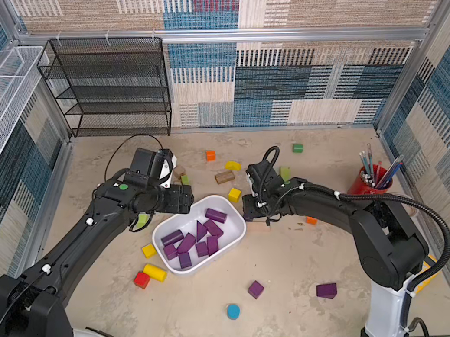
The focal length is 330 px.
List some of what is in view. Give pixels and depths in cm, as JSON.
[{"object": "purple rectangular block", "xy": [188, 241], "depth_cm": 93.5}, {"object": "purple cube", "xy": [255, 288], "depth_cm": 84.6}, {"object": "purple cube near yellow", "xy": [201, 248], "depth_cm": 91.7}, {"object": "purple cube", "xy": [170, 251], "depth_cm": 90.5}, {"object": "blue round disc block", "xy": [233, 309], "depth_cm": 81.3}, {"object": "yellow cylinder block", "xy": [158, 274], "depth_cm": 87.2}]
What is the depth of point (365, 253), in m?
0.534
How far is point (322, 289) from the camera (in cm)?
86.7
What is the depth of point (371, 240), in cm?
51.1
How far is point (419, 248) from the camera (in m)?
0.531
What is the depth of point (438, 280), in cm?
87.2
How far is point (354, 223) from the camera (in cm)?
52.3
